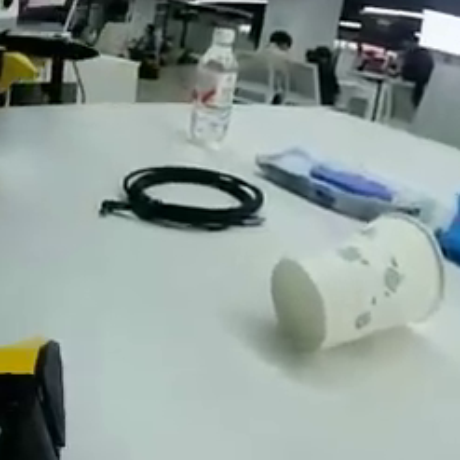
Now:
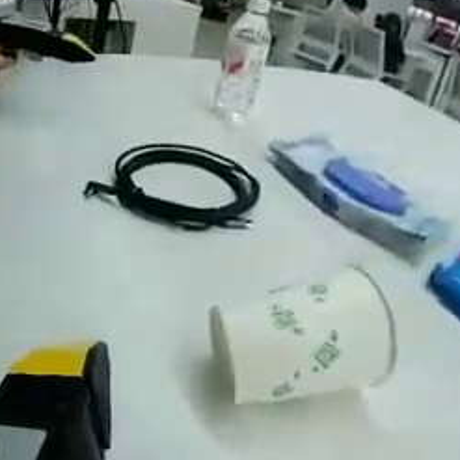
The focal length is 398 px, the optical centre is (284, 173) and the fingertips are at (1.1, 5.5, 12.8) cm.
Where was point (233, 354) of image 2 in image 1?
[319, 288]
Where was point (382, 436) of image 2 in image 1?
[436, 362]
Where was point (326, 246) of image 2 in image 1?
[333, 231]
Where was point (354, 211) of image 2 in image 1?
[350, 200]
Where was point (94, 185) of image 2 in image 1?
[108, 203]
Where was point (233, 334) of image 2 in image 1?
[315, 272]
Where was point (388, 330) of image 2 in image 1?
[436, 260]
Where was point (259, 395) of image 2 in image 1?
[340, 329]
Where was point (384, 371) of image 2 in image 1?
[436, 296]
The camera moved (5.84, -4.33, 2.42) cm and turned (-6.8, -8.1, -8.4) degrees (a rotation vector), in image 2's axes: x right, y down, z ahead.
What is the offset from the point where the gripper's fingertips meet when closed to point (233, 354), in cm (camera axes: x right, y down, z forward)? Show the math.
Match in image 1: (319, 288)
Lens distortion: large, but it has little effect on this depth
With the camera's turn undone = (319, 288) rotated by (6.8, 8.1, 8.4) degrees = (361, 248)
Parallax in x = 361 − 233 = 128 px
Pixels from centre = 361 − 284 = 77 px
Depth = (focal length × move right − pixels from centre × move ahead) ÷ parallax = (398 × 5.84 − 77 × 2.42) ÷ 128 = (2324.32 − 186.34) ÷ 128 = 2137.98 ÷ 128 = 16.7 cm
Right of the camera ≈ -2.3 cm
Down from the camera ≈ 8.2 cm
From the fingertips = (right, down, depth) − fingertips = (-2.3, 8.2, 16.7) − (1.1, 5.5, 12.8) = (-3.4, 2.7, 3.9) cm
Between the fingers? no
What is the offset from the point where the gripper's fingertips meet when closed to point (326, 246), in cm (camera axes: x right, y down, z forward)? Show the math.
Match in image 1: (333, 231)
Lens distortion: small
With the camera's turn undone = (333, 231) rotated by (6.8, 8.1, 8.4) degrees = (385, 195)
Parallax in x = 385 − 326 = 59 px
Pixels from centre = 385 − 284 = 101 px
Depth = (focal length × move right − pixels from centre × move ahead) ÷ parallax = (398 × 5.84 − 101 × 2.42) ÷ 59 = (2324.32 − 244.42) ÷ 59 = 2079.9 ÷ 59 = 35.3 cm
Right of the camera = (x − centre x) × depth ÷ focal length = (326 − 284) × 35.3 ÷ 398 = 3.7 cm
Down from the camera = (y − centre y) × depth ÷ focal length = (246 − 173) × 35.3 ÷ 398 = 6.5 cm
From the fingertips = (right, down, depth) − fingertips = (3.7, 6.5, 35.3) − (1.1, 5.5, 12.8) = (2.6, 1.0, 22.5) cm
Between the fingers? no
